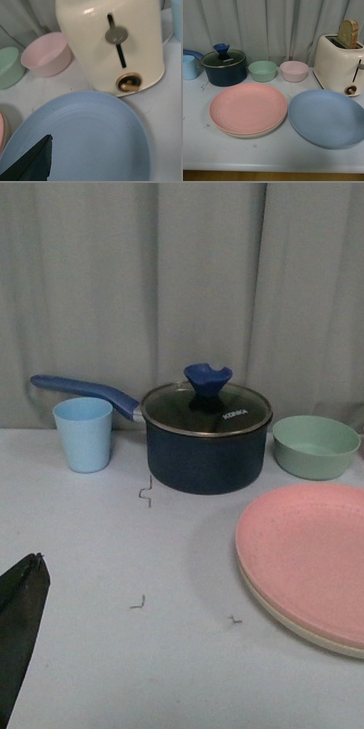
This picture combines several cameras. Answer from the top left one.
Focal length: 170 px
Figure out whether the blue plate at (x=79, y=142) lies left or right of the hand.
left
how far is the blue plate at (x=79, y=142) in front of gripper along the direction its pointing
11.7 centimetres
